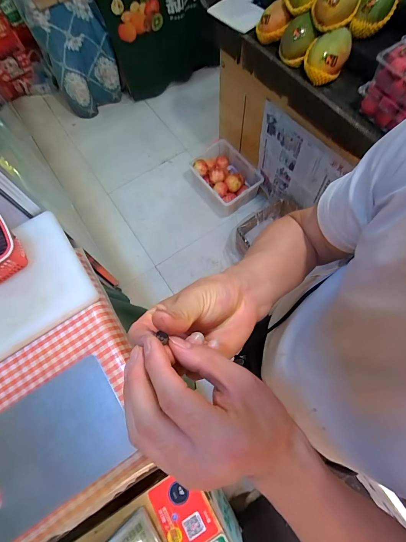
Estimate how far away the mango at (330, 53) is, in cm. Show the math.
Edge pixels: (345, 27), (314, 85)
Physical span ≈ 20.0 cm
Span in the image = √((345 − 314)² + (85 − 27)²) = 66 px
Focal length ≈ 290 px
Distance from the camera = focal length × physical span / span in the image = 290 × 20.0 / 66 = 87.9 cm
